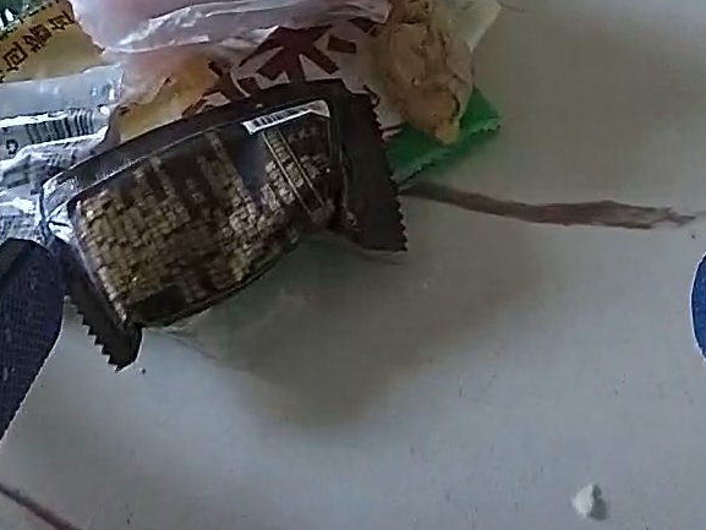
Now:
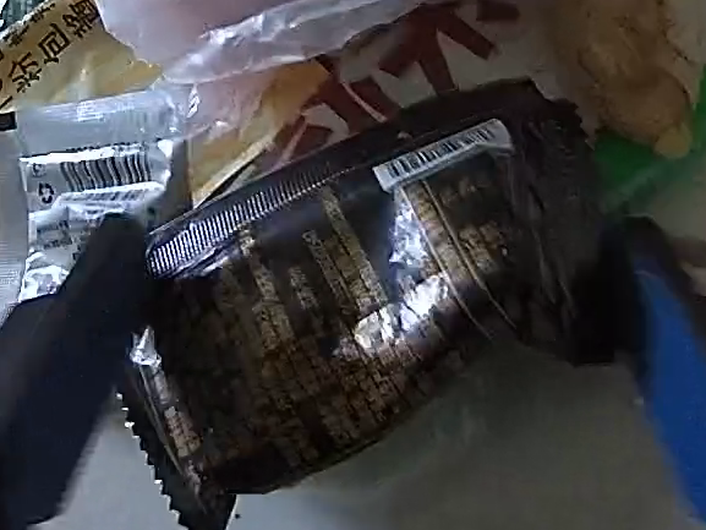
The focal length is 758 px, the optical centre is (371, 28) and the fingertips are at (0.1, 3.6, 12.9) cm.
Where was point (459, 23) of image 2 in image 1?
[314, 51]
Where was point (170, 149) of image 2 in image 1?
[108, 112]
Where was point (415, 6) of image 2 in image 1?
[283, 26]
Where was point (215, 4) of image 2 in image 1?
[158, 5]
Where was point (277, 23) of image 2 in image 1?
[196, 15]
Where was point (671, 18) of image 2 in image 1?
[449, 52]
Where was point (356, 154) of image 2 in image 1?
[230, 114]
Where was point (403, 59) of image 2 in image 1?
[276, 70]
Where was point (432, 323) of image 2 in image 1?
[280, 210]
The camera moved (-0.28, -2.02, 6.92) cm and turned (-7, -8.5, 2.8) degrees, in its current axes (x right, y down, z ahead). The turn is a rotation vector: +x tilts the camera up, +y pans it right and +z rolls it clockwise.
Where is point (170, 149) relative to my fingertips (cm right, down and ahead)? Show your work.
Same point in image 1: (108, 112)
Lens distortion: small
With the camera's turn undone = (108, 112) rotated by (7, 8.5, -2.8) degrees = (232, 27)
Parallax in y = 27 - 149 = -122 px
Pixels from centre = 27 - 28 = -1 px
Depth = (focal length × move down - pixels from centre × move ahead) / parallax = (758 × (-2.02) - (-1) × 6.92) / (-122) = (-1531.16 - (-6.92)) / (-122) = -1524.24 / (-122) = 12.5 cm
Right of the camera = (x - centre x) × depth / focal length = (170 - 371) × 12.5 / 758 = -3.3 cm
Down from the camera = (y - centre y) × depth / focal length = (149 - 28) × 12.5 / 758 = 2.0 cm
Offset = (right, down, depth) - fingertips = (-3.3, 2.0, 12.5) - (0.1, 3.6, 12.9) = (-3.4, -1.6, -0.4) cm
Between the fingers? maybe
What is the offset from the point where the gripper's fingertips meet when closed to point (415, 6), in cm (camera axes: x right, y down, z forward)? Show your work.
Same point in image 1: (283, 26)
Lens distortion: small
With the camera's turn undone = (283, 26) rotated by (7, 8.5, -2.8) degrees = (393, -65)
Parallax in y = -65 - 6 = -71 px
Pixels from centre = -65 - 28 = -93 px
Depth = (focal length × move down - pixels from centre × move ahead) / parallax = (758 × (-2.02) - (-93) × 6.92) / (-71) = (-1531.16 - (-643.56)) / (-71) = -887.6 / (-71) = 12.5 cm
Right of the camera = (x - centre x) × depth / focal length = (415 - 371) × 12.5 / 758 = 0.7 cm
Down from the camera = (y - centre y) × depth / focal length = (6 - 28) × 12.5 / 758 = -0.4 cm
Offset = (right, down, depth) - fingertips = (0.7, -0.4, 12.5) - (0.1, 3.6, 12.9) = (0.6, -4.0, -0.4) cm
Between the fingers? no
